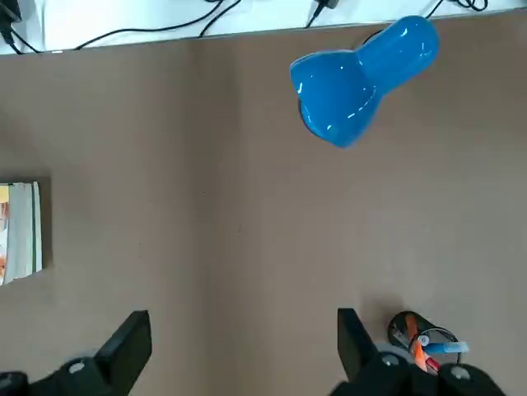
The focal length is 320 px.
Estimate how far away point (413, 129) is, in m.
0.64
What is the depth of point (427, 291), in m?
0.63
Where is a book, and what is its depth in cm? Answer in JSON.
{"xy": [20, 230], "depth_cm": 56.3}
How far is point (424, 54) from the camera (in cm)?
29.4
